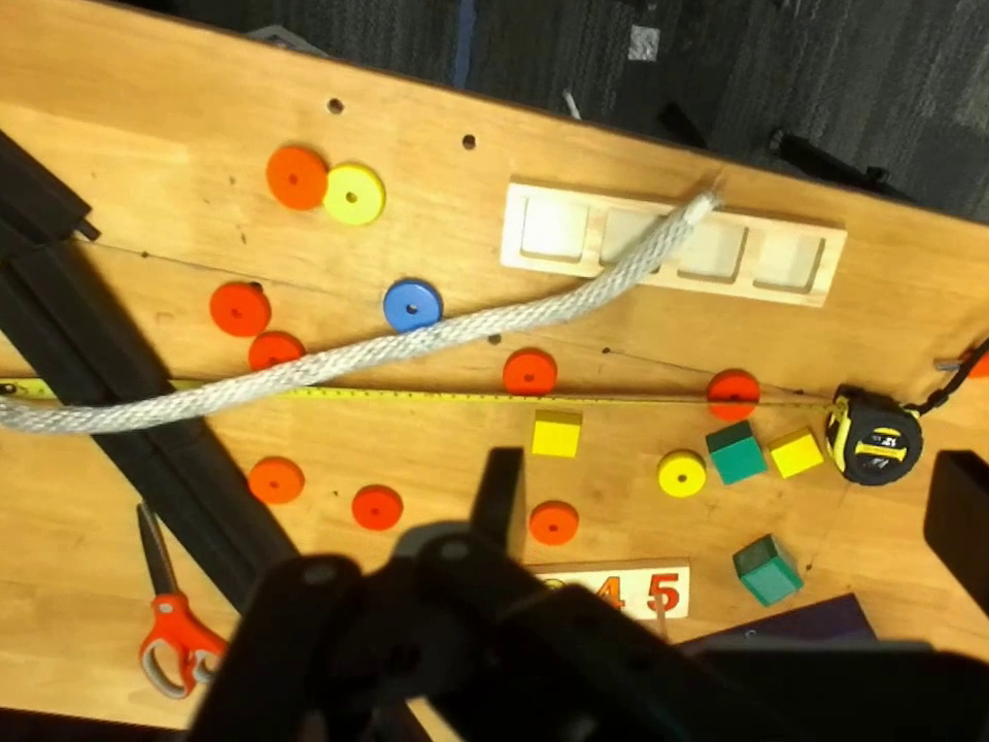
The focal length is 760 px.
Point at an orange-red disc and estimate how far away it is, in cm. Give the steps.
Location: (294, 171)
Endpoints: (296, 146), (296, 209)
Size in pixels = 209 - 146 = 63 px
Actual size ≈ 3.7 cm
Distance from the camera = focal length * actual size / size in pixels = 760 * 3.7 / 63 = 44.6 cm
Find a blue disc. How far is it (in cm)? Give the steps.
Location: (413, 302)
Endpoints: (383, 310), (439, 296)
Size in pixels = sqrt((439 - 383)^2 + (310 - 296)^2) = 58 px
Actual size ≈ 3.9 cm
Distance from the camera = focal length * actual size / size in pixels = 760 * 3.9 / 58 = 51.1 cm
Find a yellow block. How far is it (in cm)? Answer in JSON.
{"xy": [555, 439], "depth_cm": 53.7}
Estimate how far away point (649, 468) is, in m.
0.57
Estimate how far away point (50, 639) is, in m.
0.64
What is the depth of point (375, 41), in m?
1.24
